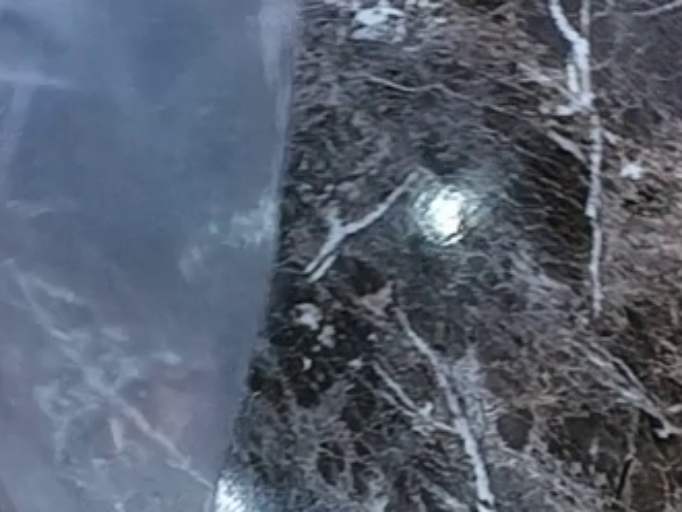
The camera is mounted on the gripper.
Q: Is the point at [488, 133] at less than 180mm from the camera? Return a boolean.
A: False
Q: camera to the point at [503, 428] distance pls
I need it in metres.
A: It's about 0.278m away.
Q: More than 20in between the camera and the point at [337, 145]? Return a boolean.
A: False
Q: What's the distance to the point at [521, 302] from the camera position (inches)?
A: About 11.4in.
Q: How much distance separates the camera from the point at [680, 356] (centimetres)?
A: Estimated at 25.3cm.
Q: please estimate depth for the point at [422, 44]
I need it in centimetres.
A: Maybe 34.3cm.
